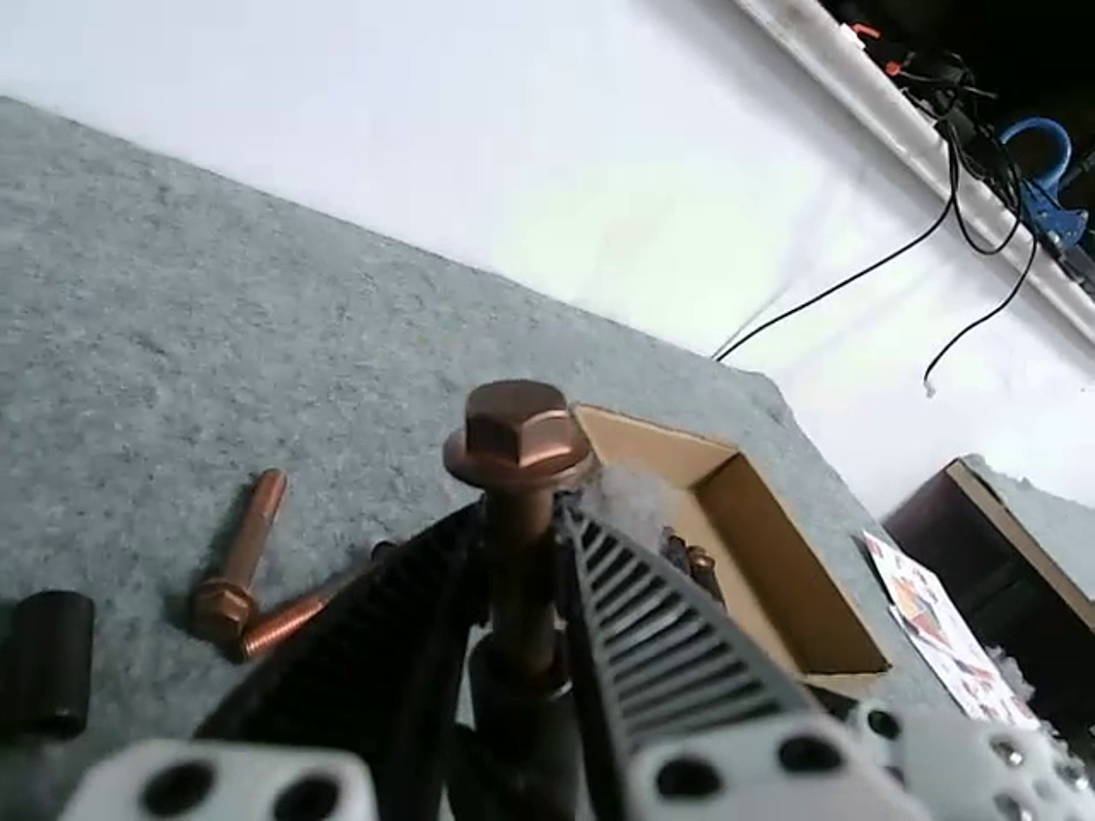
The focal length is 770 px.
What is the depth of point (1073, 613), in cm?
115.2
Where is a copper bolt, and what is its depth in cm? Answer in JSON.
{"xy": [519, 437], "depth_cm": 11.5}
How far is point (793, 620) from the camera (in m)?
0.441
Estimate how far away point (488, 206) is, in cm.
54.6
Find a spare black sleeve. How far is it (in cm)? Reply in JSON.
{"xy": [43, 659], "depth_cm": 18.6}
